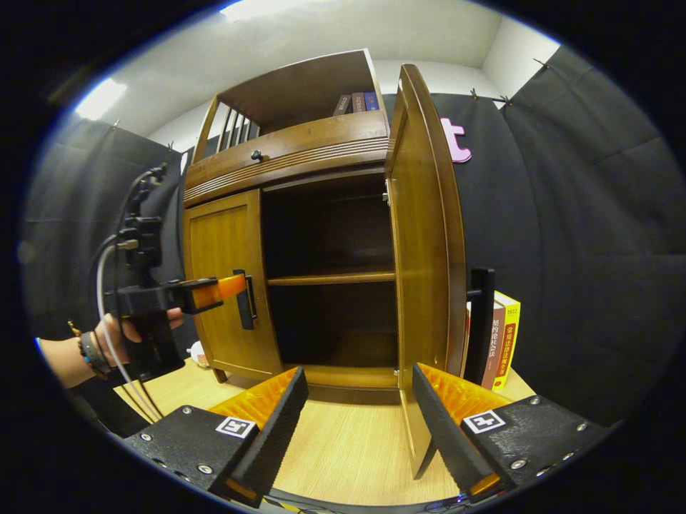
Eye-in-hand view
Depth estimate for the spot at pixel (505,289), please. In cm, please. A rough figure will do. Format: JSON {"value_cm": 76}
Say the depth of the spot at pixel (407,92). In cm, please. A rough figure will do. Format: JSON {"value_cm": 12}
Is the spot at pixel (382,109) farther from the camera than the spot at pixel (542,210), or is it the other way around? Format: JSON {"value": "spot at pixel (542,210)"}
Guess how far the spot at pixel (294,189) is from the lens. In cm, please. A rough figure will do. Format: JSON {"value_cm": 47}
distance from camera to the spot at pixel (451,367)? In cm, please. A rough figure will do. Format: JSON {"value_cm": 11}
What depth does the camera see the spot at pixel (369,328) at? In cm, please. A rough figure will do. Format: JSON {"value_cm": 73}
